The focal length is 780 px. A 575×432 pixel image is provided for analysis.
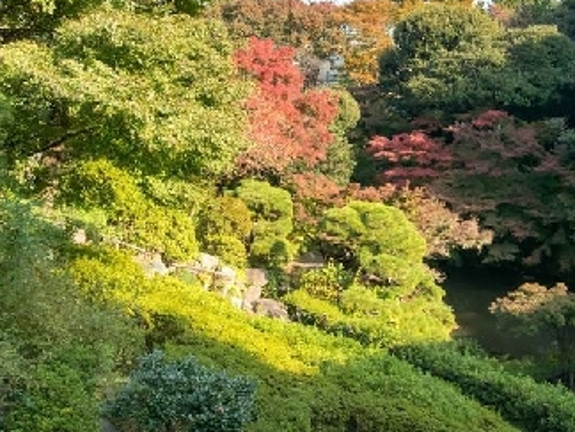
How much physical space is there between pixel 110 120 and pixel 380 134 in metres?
13.4

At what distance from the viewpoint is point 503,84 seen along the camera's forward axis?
18.3 metres

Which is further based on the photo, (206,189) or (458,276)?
(458,276)

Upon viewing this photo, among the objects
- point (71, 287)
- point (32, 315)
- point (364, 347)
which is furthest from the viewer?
point (364, 347)

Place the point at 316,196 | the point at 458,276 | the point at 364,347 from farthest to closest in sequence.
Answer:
1. the point at 458,276
2. the point at 316,196
3. the point at 364,347

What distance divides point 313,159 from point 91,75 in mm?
7828

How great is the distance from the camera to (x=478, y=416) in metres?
7.14

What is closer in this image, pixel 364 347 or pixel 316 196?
pixel 364 347

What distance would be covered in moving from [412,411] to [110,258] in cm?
388

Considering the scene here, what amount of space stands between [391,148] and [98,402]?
45.8 feet

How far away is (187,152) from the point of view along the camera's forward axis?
8450 millimetres

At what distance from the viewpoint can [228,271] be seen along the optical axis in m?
11.8

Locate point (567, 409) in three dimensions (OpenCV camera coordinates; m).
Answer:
(2.75, 1.90, 7.60)

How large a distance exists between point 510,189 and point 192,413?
1256 centimetres

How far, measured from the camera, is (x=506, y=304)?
11620 millimetres

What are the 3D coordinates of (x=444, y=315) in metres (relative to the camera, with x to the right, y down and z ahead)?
(2.41, 1.51, 11.93)

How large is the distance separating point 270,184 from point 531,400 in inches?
307

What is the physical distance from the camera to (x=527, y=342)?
14.7 meters

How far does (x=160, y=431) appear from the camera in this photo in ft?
17.5

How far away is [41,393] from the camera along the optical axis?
16.3ft

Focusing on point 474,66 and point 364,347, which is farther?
point 474,66

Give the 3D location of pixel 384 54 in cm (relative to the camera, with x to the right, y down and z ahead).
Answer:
(272, -453, 2155)

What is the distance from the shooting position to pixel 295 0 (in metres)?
27.7
